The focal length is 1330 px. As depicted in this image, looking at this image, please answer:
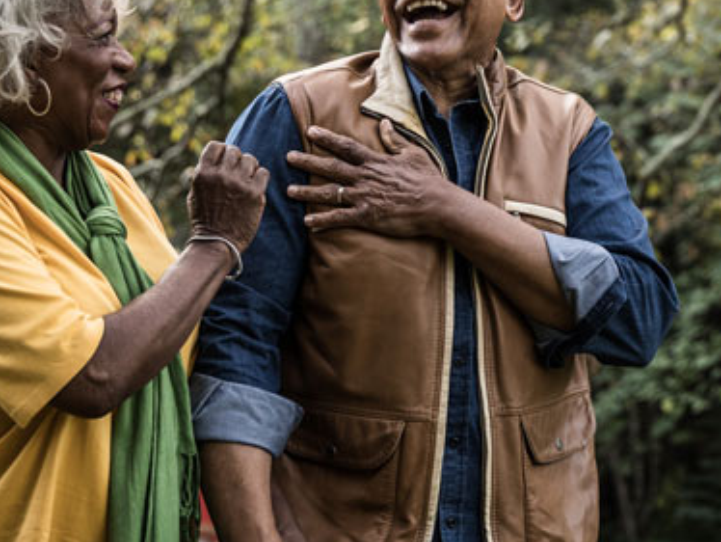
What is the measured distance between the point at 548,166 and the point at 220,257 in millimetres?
649

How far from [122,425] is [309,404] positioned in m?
0.36

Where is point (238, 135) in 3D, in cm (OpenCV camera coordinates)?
(-21, -24, 232)

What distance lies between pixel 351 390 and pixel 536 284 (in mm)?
347

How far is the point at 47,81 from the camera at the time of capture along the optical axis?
206 cm

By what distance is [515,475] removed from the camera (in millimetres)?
2236

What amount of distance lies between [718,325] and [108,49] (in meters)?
9.07

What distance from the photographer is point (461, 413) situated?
222cm

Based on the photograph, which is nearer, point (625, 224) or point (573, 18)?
point (625, 224)

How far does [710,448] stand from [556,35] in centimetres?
385

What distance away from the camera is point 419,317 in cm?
220

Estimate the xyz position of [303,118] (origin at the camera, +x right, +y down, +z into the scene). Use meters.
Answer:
(-0.10, -0.26, 2.29)

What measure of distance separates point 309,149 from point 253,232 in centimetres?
23

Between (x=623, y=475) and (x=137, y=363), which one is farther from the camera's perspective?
(x=623, y=475)

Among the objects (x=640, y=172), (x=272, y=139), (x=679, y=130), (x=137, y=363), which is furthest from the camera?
(x=679, y=130)

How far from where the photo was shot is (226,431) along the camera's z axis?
212 centimetres

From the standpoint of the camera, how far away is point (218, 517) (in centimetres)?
214

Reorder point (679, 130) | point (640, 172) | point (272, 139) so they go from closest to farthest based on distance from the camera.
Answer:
point (272, 139) < point (640, 172) < point (679, 130)

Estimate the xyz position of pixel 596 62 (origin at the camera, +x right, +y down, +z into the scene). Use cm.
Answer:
(152, -134, 870)

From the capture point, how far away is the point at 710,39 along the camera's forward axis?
879 cm

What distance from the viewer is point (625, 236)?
7.80 feet

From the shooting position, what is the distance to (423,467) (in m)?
2.19

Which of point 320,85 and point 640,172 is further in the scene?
point 640,172
